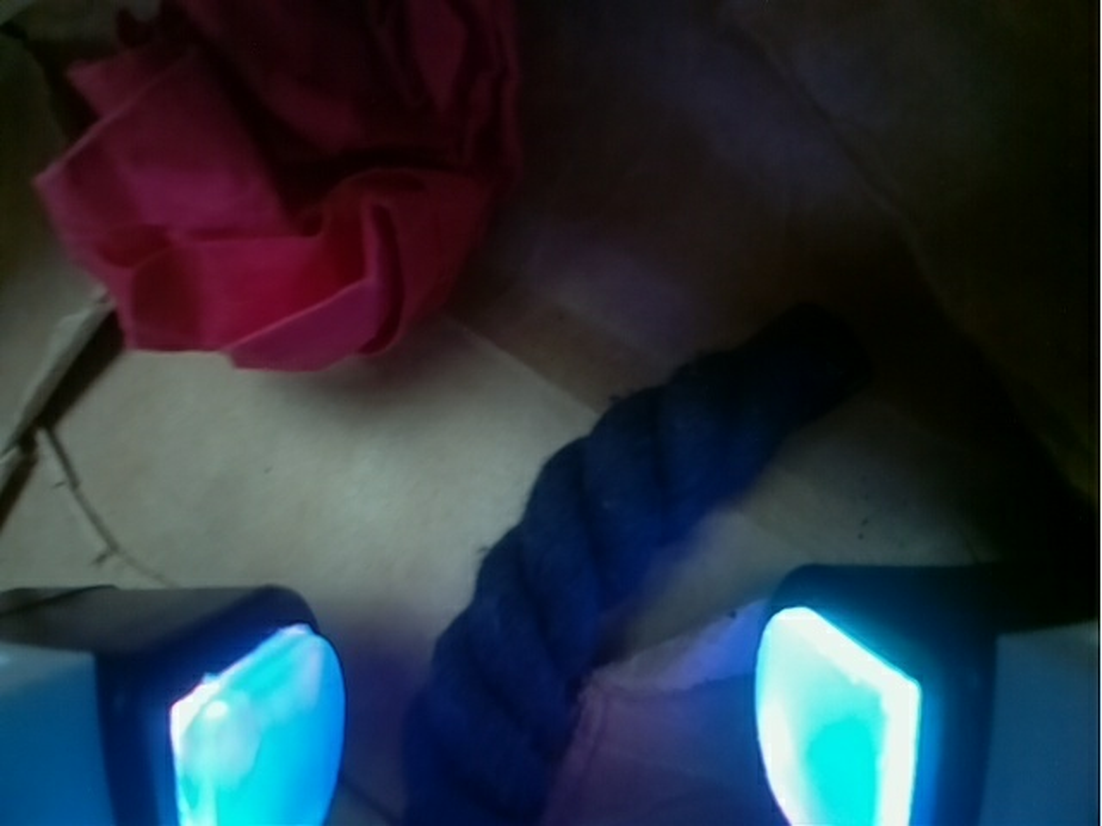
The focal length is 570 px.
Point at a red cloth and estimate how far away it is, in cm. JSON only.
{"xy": [295, 191], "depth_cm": 5.7}
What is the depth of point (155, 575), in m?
0.09
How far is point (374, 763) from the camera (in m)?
0.08
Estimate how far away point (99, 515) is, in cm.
9.2
